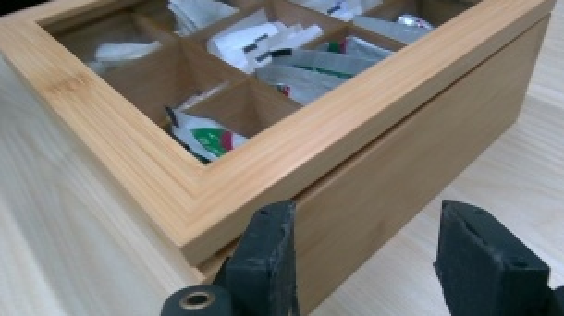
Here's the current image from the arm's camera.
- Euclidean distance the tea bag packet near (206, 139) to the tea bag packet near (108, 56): 5 inches
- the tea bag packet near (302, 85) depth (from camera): 8 inches
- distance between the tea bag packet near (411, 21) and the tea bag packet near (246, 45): 4 inches
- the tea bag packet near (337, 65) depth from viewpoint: 8 inches
